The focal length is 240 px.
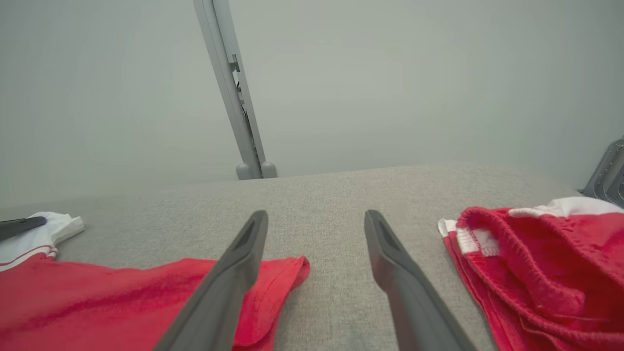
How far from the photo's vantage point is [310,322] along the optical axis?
161 millimetres

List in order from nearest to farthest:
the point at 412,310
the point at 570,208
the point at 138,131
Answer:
the point at 412,310 → the point at 570,208 → the point at 138,131

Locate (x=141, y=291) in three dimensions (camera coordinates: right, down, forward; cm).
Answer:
(-12.7, 7.3, 17.7)

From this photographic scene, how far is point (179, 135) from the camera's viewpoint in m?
0.641

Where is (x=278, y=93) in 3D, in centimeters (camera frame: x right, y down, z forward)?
(-7.7, -24.1, 57.5)

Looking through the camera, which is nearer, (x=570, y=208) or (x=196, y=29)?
(x=570, y=208)

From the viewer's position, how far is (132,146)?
66.4 cm

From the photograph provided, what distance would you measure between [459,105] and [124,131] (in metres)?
0.872

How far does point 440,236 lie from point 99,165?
35.32 inches

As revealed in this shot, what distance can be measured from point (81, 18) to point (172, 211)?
55.3 centimetres

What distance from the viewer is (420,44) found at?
50.6 cm

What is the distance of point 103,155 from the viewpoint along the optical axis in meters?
0.680

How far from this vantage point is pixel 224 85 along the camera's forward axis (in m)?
0.570

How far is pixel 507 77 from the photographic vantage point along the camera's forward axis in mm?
535

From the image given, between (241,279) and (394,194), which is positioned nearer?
(241,279)

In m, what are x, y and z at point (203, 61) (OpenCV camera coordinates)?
(-0.245, -0.303, 0.541)

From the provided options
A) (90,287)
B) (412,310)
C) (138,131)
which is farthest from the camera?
(138,131)

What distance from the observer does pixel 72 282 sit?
19.5 centimetres

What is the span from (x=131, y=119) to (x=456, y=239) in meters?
0.762

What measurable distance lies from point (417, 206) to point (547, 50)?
0.579m

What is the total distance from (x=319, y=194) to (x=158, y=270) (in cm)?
18.3

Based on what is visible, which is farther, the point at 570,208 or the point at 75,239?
the point at 75,239

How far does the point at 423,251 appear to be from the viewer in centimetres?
20.3
